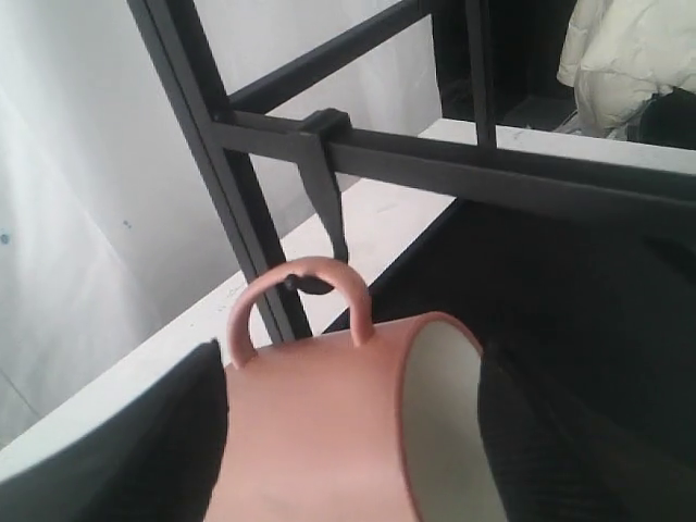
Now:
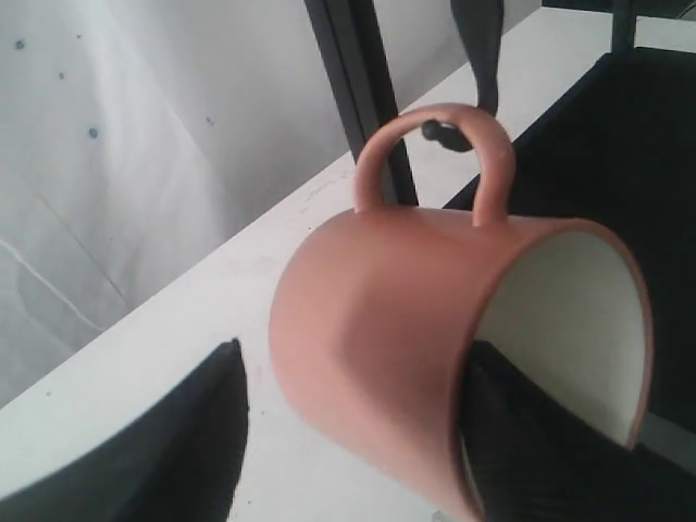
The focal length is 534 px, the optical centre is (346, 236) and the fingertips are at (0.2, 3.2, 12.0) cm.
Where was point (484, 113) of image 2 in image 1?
[339, 263]
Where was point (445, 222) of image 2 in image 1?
[328, 348]
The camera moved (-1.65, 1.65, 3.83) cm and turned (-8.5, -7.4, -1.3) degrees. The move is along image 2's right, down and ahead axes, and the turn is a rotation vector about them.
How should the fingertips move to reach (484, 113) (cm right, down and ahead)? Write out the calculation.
Same point in image 1: (339, 263)
Lens distortion: small
With the camera's turn undone = (339, 263) rotated by (8.5, 7.4, 1.3) degrees = (409, 184)
Shift in x = 409 - 484 = -75 px
Pixels from centre = 409 - 346 = 63 px
Depth = (focal length × move right - pixels from centre × move ahead) / shift = (534 × (-1.65) - 63 × 3.83) / (-75) = (-881.1 - 241.29) / (-75) = -1122.39 / (-75) = 15.0 cm
Right of the camera = (x - centre x) × depth / focal length = (484 - 346) × 15.0 / 534 = 3.9 cm
Down from the camera = (y - centre y) × depth / focal length = (113 - 236) × 15.0 / 534 = -3.5 cm
Offset = (right, down, depth) - fingertips = (3.9, -3.5, 15.0) - (0.2, 3.2, 12.0) = (3.7, -6.7, 3.0) cm
Between the fingers? no
